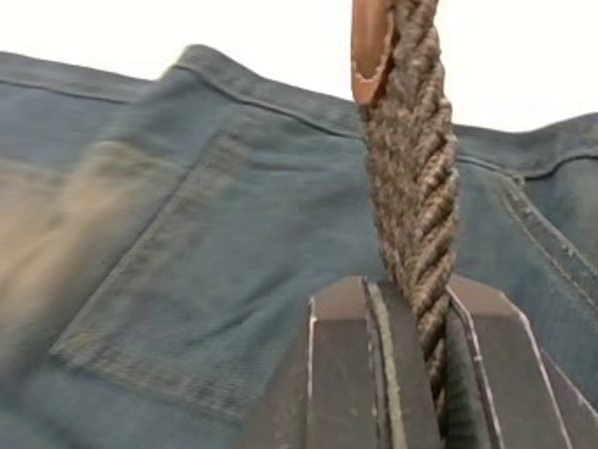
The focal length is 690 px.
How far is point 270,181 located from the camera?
0.315 m

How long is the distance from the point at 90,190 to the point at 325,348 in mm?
275

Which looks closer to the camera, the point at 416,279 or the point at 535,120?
the point at 416,279

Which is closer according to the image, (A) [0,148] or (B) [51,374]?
(B) [51,374]

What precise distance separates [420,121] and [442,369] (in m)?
0.030

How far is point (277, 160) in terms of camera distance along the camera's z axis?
32.5 cm

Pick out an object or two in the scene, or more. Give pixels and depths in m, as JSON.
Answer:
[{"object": "braided belt", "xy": [412, 192], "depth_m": 0.084}]

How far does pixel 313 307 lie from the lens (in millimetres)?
78

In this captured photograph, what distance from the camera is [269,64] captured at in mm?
409

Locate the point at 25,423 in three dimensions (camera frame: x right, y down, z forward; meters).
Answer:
(-0.090, 0.065, 0.229)

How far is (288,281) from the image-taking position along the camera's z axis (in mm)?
270

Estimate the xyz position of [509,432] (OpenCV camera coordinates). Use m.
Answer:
(0.019, 0.019, 0.060)

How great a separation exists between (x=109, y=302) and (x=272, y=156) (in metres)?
0.103

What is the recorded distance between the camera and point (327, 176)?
0.315 meters

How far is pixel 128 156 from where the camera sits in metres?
0.340

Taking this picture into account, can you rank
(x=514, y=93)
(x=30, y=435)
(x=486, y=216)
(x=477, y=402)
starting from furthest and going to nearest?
(x=514, y=93)
(x=486, y=216)
(x=30, y=435)
(x=477, y=402)

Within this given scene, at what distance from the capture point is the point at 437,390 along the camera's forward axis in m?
0.073
